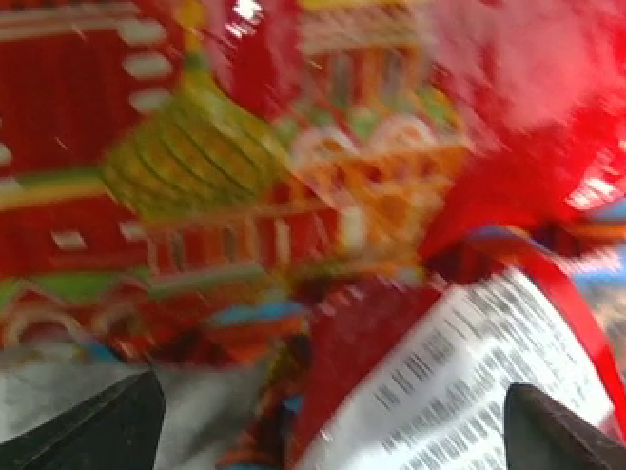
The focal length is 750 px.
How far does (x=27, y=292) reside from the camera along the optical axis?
9.7 cm

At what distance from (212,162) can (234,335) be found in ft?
0.09

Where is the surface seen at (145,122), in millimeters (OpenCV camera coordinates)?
(-20, -13, 91)

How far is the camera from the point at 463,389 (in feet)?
0.56

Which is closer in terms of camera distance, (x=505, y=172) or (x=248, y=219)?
(x=248, y=219)

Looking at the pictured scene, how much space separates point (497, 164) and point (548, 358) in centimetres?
7.6

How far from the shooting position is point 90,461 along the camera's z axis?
0.11 m

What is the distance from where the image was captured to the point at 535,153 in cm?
12.7

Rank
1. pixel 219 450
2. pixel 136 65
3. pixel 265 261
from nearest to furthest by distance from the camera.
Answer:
pixel 136 65
pixel 265 261
pixel 219 450

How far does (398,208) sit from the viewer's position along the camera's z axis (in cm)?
11.7

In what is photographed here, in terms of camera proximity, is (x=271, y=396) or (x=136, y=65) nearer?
(x=136, y=65)

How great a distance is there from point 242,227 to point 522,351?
0.318 feet

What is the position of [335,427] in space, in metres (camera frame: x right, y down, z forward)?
(0.005, 0.044, 0.166)

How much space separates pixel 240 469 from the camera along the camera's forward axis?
0.627 feet

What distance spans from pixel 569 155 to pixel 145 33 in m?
0.08

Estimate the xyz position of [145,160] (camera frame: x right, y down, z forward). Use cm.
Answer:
(-2.0, -0.9, 9.4)

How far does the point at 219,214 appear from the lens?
0.335ft

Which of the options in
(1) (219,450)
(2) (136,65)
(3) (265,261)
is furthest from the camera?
(1) (219,450)

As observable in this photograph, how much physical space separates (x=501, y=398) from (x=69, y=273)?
113 mm

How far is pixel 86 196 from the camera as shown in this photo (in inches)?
3.67

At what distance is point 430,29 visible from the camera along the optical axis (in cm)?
10.4

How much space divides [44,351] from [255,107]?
1.68 inches

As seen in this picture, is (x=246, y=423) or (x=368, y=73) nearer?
(x=368, y=73)
